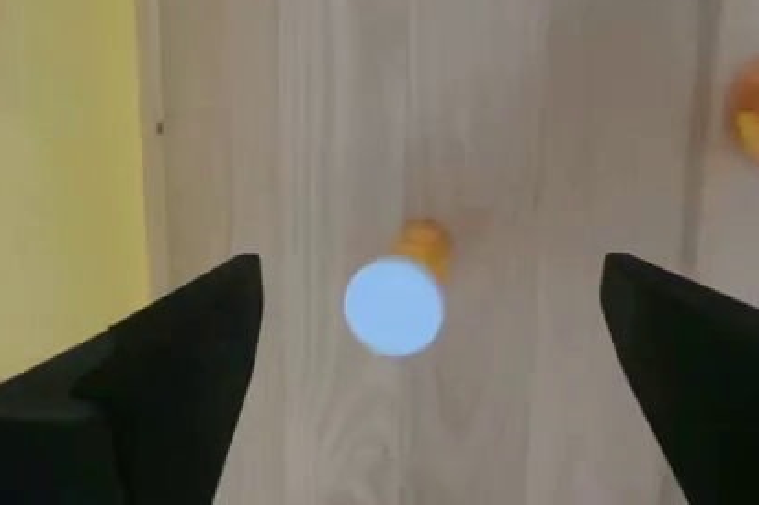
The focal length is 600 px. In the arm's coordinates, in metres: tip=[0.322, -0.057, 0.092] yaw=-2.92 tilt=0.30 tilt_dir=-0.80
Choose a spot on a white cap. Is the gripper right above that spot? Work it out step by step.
White cap: at (396, 311)
Spot straight below the gripper: (457, 207)
Gap right in the picture ≈ -0.013 m
Gap up in the picture ≈ -0.019 m
Picture right, in the arm's axes = (cos(yaw), sin(yaw)) = (cos(-2.92), sin(-2.92)) = (-0.976, -0.220)
Picture up, in the arm's axes = (-sin(yaw), cos(yaw)) = (0.220, -0.976)
Move = gap right × picture right + gap up × picture up = -0.013 × (-0.976, -0.220) + (-0.019) × (0.220, -0.976) = (0.009, 0.021) m
Target = tip + move = (0.322, -0.057) + (0.009, 0.021) = (0.331, -0.036) m
Distance to move = √(0.009² + 0.021²) = 0.023 m
Lined up (within 0.02 m)? 0.023 ≥ 0.02, so no
